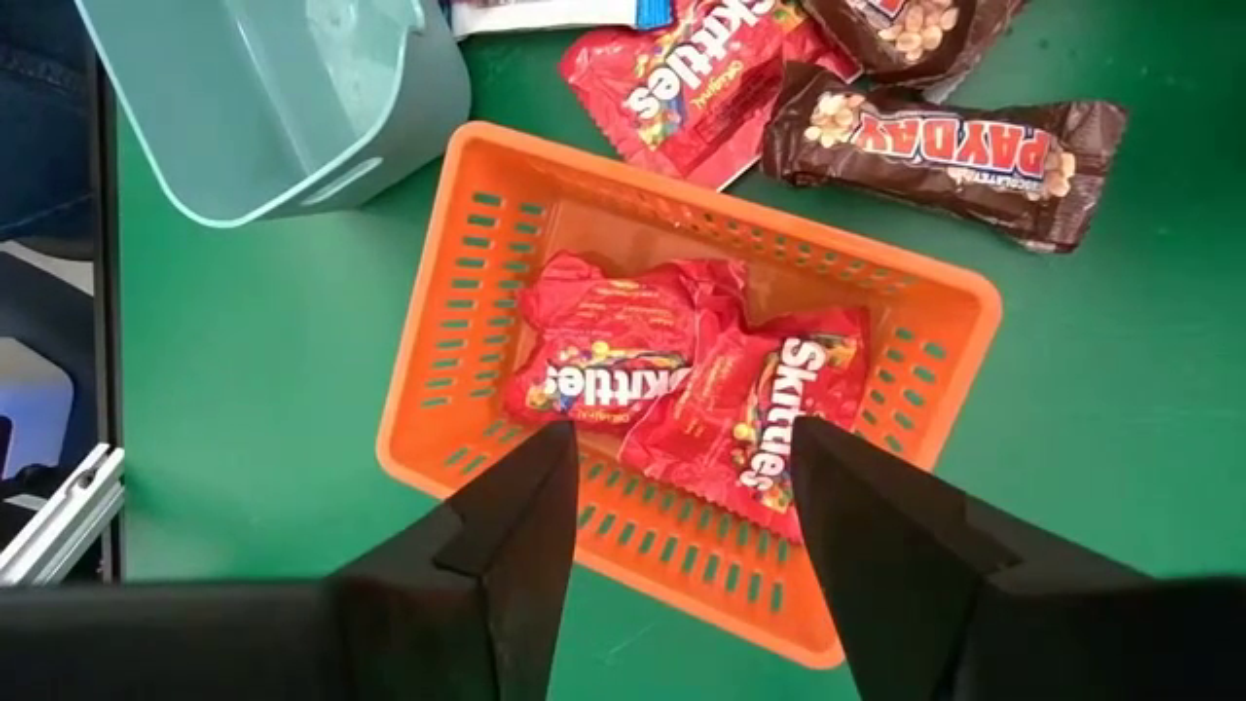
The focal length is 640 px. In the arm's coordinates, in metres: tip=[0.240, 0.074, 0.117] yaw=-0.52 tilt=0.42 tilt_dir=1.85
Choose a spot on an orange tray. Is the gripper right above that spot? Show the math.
Orange tray: at (468, 310)
Where the gripper would land: (746, 388)
Offset right in the picture ≈ -0.090 m
Offset up in the picture ≈ 0.024 m
Picture right, in the arm's axes = (cos(yaw), sin(yaw)) = (cos(-0.52), sin(-0.52)) = (0.868, -0.497)
Picture up, in the arm's axes = (-sin(yaw), cos(yaw)) = (0.497, 0.868)
Move = offset right × picture right + offset up × picture up = -0.090 × (0.868, -0.497) + 0.024 × (0.497, 0.868) = (-0.066, 0.066) m
Target = tip + move = (0.240, 0.074) + (-0.066, 0.066) = (0.174, 0.140) m
Length of the move = √((-0.066)² + 0.066²) = 0.093 m
Lined up (within 0.02 m)? 0.093 ≥ 0.02, so no
